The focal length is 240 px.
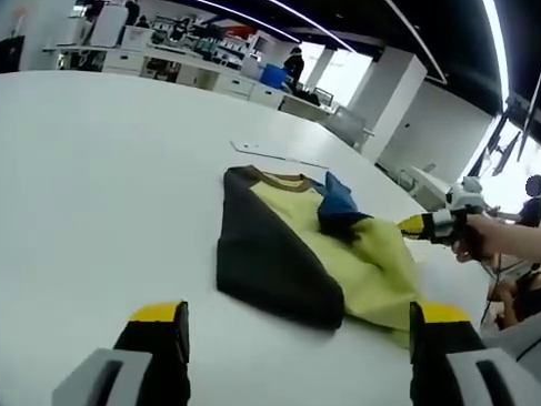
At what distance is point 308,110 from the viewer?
2.72 meters

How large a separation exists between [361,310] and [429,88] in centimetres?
551.8

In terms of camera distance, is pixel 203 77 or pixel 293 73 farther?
pixel 293 73

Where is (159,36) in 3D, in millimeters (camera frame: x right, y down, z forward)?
(-2422, -3430, 3540)

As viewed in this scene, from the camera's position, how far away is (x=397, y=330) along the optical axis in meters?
0.23

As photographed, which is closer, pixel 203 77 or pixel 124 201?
pixel 124 201

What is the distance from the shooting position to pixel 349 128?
2772 mm

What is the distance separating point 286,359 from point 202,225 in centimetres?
17.3

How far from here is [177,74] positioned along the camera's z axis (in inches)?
139.07

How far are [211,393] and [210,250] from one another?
0.15 m

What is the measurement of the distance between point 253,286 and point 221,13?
657.6 cm

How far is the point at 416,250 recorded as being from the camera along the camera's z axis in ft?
1.46

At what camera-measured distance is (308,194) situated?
0.43 metres

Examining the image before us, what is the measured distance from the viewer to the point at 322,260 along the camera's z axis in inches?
10.87

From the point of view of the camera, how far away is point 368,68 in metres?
4.29

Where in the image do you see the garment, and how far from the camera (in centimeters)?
[298,246], 24.4 centimeters

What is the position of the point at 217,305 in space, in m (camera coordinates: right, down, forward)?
(-0.049, 0.091, 0.191)

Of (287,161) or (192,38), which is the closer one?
(287,161)
